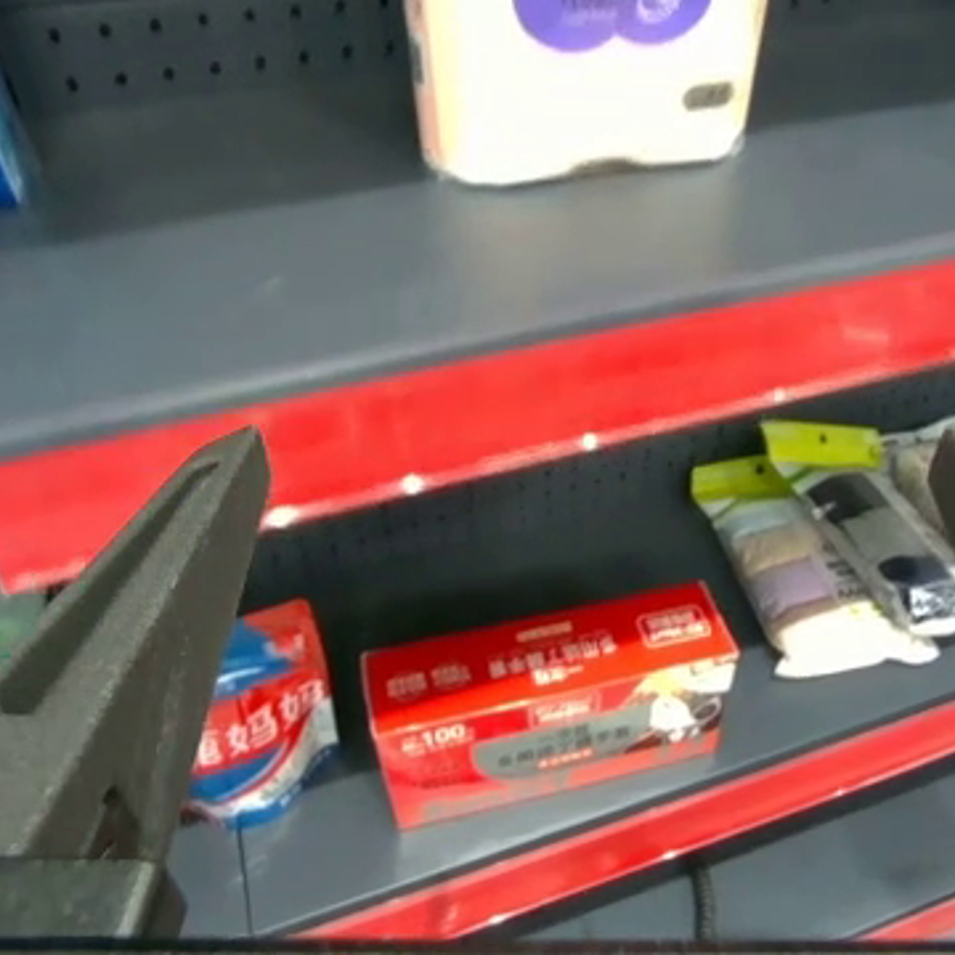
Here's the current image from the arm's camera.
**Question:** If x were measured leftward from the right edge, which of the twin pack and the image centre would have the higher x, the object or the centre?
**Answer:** The object.

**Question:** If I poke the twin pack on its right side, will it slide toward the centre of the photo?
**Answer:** No.

